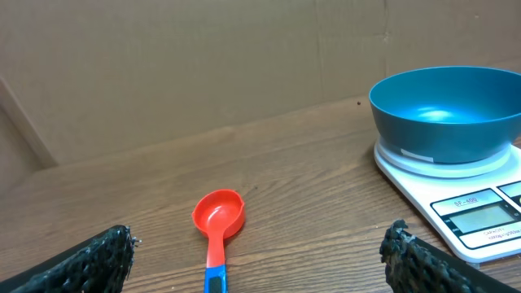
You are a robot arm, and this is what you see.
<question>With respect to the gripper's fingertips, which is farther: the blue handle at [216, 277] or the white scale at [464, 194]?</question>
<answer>the white scale</answer>
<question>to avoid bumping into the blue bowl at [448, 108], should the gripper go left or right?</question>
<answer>left</answer>
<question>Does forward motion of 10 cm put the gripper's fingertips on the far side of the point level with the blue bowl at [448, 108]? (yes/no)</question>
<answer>no</answer>
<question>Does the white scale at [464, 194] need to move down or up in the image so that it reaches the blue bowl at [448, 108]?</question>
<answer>up</answer>
